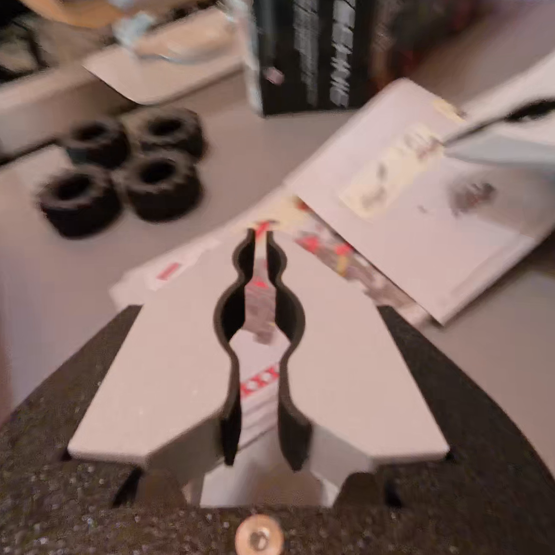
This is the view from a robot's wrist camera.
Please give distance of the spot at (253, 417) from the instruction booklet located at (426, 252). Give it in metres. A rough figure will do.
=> approx 0.13 m
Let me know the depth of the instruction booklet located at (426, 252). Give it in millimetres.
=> The camera is 216 mm from the instruction booklet located at (426, 252).
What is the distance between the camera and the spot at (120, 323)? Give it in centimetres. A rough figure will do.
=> Depth: 9 cm.
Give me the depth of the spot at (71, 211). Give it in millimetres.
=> Its depth is about 251 mm.
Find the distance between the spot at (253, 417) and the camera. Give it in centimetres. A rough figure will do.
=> The camera is 18 cm from the spot at (253, 417).
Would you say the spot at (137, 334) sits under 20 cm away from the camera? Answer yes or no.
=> Yes.
